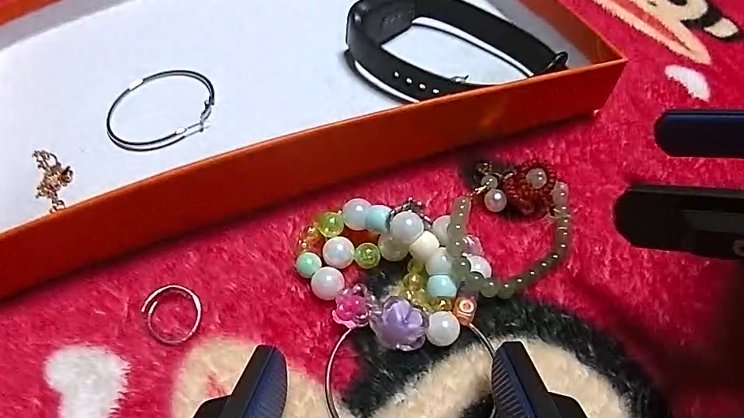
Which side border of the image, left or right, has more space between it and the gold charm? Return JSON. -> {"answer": "right"}
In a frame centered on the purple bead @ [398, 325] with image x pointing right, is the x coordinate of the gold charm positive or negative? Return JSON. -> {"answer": "negative"}
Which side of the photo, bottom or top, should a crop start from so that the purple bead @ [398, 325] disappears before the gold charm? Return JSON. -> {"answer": "bottom"}
